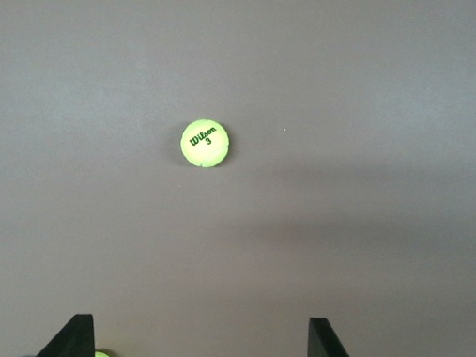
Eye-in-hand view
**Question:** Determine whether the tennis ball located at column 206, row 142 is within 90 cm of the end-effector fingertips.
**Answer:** Yes.

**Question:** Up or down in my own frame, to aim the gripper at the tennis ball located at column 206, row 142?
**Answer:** Up.

